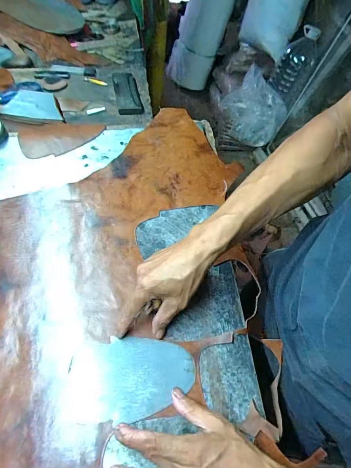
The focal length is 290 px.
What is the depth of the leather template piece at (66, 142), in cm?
58.7
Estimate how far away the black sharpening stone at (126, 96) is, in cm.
69.7
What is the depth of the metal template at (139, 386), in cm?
36.9
